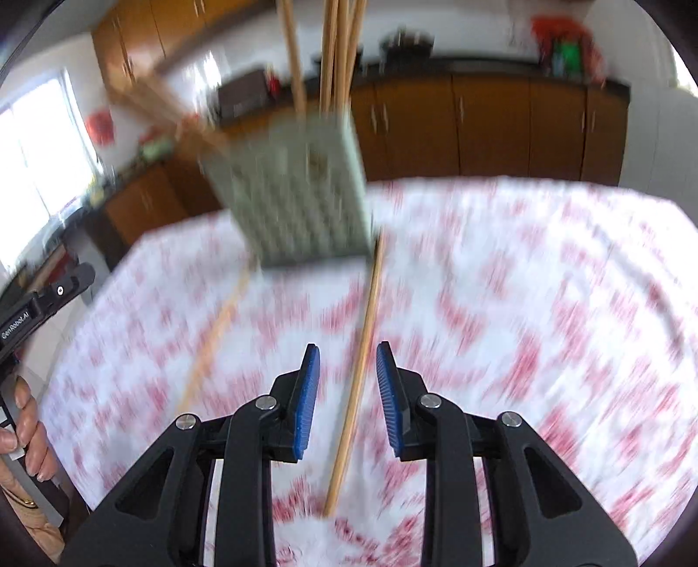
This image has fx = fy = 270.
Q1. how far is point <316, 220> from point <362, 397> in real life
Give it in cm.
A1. roughly 15.5 cm

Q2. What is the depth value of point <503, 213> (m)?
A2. 0.285 m.

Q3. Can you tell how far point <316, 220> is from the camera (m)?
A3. Its depth is about 0.240 m.

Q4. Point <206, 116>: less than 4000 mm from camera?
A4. Yes

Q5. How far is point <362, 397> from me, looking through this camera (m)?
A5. Approximately 0.176 m.

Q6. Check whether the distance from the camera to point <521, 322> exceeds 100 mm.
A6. Yes

